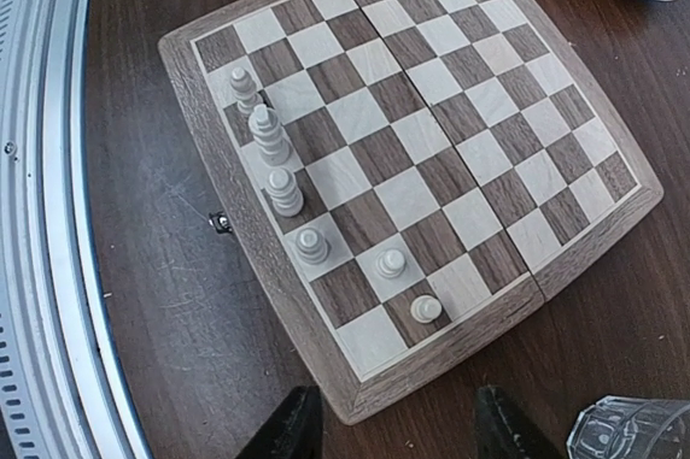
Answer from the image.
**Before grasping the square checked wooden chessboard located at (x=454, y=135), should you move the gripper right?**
Yes

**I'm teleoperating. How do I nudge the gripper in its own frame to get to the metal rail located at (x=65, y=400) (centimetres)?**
22.8 centimetres to the left, 12.5 centimetres down, 5.6 centimetres forward

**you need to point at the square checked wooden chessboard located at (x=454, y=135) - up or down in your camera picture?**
Up

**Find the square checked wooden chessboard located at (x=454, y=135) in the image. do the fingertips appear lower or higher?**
Lower

